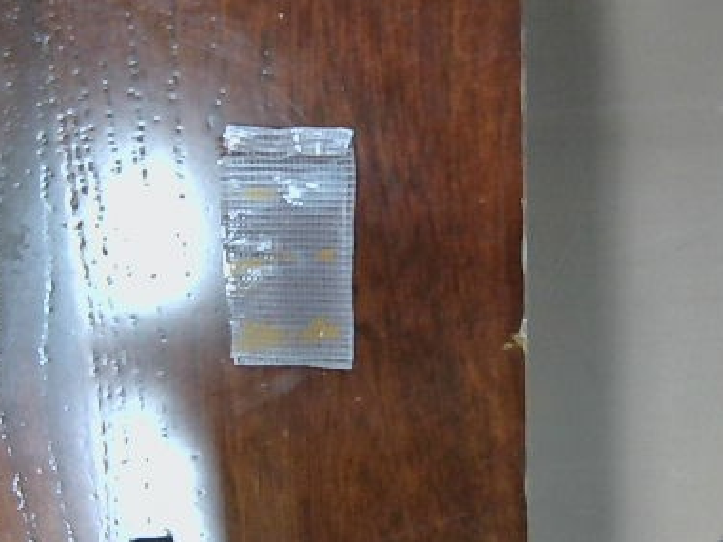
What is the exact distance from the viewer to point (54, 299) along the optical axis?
22.3 centimetres

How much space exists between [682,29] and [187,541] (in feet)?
1.014

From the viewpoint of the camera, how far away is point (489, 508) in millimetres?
232

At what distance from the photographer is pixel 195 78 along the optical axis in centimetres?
21.0

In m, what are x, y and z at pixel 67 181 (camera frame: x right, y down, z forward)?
(-0.071, -0.022, 0.216)

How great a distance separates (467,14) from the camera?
0.204 metres

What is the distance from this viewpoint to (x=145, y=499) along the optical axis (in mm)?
235

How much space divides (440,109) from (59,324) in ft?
0.357

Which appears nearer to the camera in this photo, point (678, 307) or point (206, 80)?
point (206, 80)

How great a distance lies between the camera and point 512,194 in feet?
0.699

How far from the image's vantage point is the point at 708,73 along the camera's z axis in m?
0.403

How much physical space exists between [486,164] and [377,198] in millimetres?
27

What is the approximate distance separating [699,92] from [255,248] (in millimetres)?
272

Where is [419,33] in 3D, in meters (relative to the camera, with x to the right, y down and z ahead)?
(0.013, -0.055, 0.206)

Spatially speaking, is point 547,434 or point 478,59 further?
point 547,434

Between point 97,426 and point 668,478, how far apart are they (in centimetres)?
32.3

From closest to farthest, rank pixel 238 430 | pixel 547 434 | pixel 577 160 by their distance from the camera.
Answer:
pixel 238 430
pixel 577 160
pixel 547 434

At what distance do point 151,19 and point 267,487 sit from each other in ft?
0.395

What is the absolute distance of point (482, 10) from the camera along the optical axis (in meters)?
0.204

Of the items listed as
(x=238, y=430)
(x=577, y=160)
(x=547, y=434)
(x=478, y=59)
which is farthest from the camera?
(x=547, y=434)

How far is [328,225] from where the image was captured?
21.5 centimetres

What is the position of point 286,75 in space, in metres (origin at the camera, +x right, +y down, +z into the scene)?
(-0.018, -0.046, 0.209)
